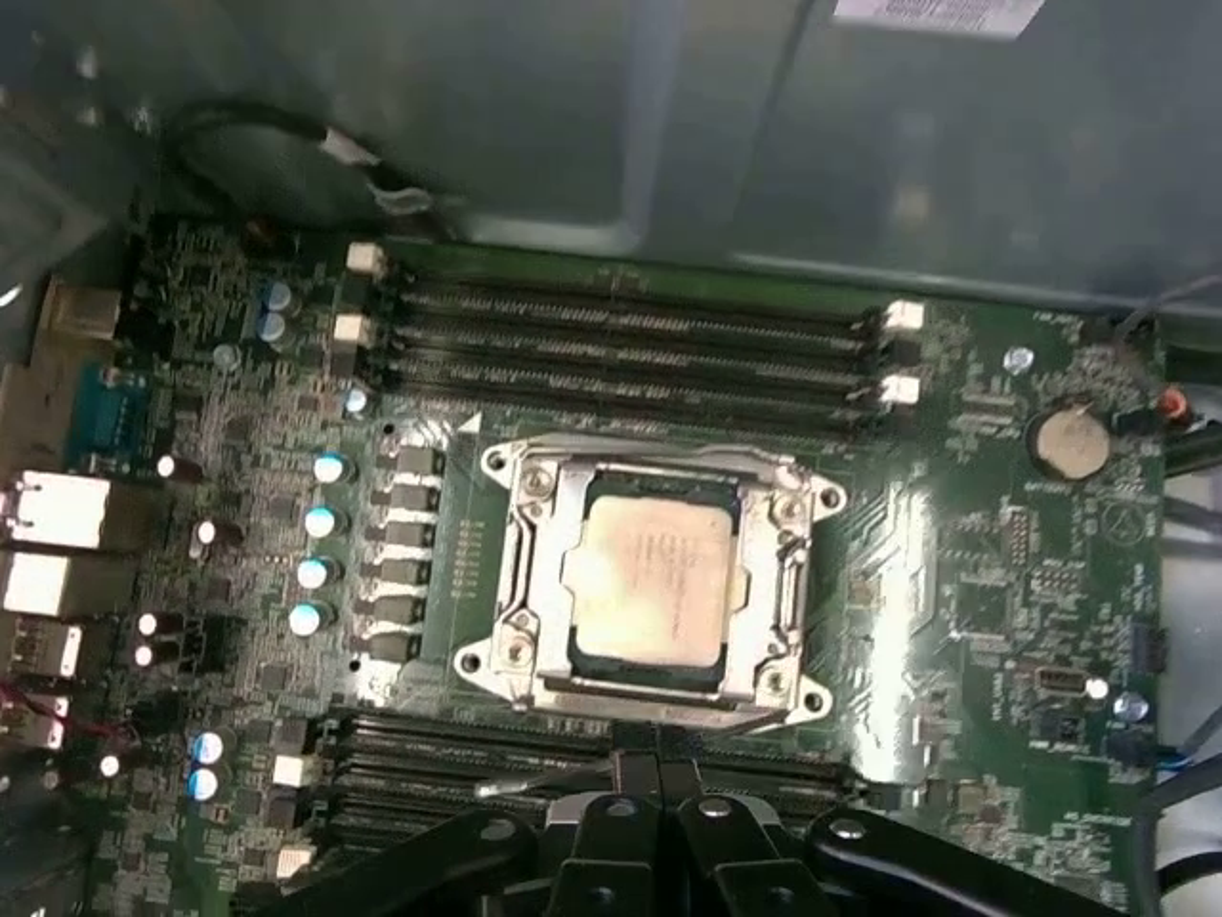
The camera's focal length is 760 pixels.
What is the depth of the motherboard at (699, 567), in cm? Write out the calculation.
Actual span ≈ 29.4 cm
Edges: (132, 567), (1158, 567)
Apparent span = 1158 - 132 = 1026 px
Depth = focal length × actual span / apparent span = 760 × 29.4 / 1026 = 21.8 cm
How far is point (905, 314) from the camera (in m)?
0.20
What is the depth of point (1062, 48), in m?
0.12
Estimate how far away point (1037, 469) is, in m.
0.22
